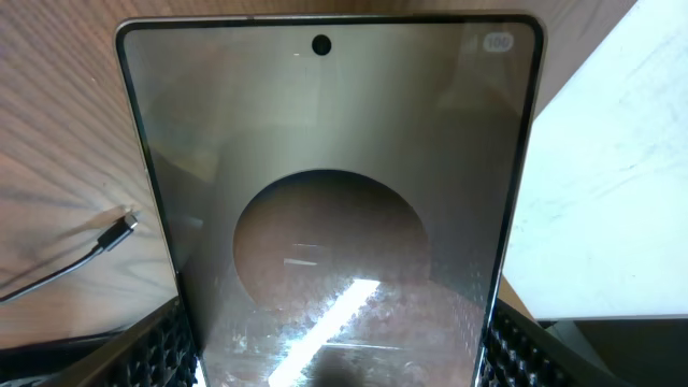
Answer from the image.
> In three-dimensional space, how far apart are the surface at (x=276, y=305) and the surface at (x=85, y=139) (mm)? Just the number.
150
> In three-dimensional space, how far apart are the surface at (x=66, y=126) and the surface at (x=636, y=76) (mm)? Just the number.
548
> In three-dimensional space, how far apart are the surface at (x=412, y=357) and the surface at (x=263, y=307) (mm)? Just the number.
42
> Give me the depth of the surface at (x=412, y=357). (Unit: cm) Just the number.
9.4
